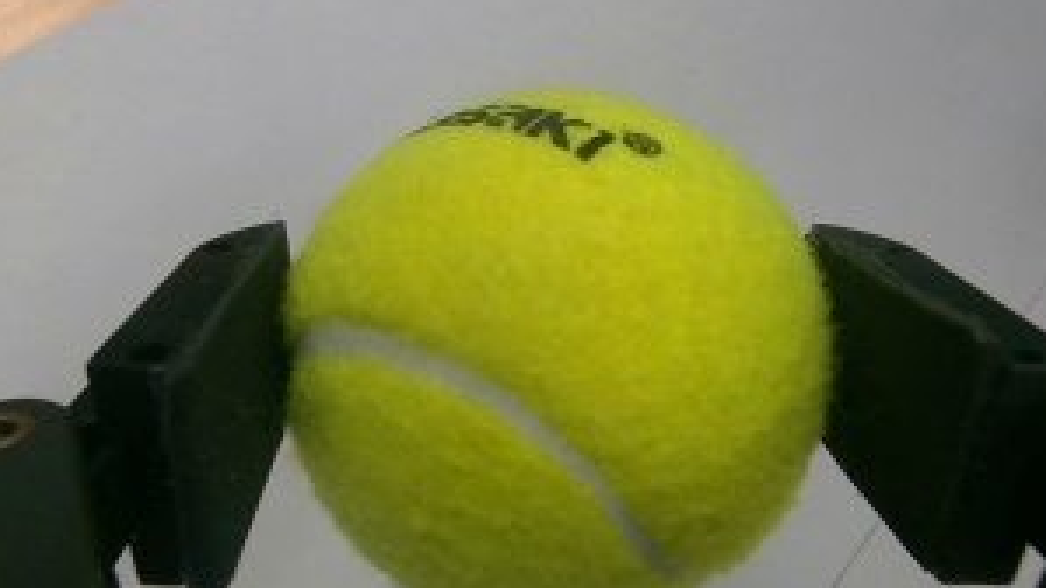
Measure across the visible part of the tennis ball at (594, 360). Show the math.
Actual span ≈ 6.5 cm
Opposite edges: (295, 360), (827, 360)
Span in pixels = 827 - 295 = 532 px
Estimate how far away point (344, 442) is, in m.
0.09
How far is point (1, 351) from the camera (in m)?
0.20
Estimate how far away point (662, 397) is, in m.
0.08
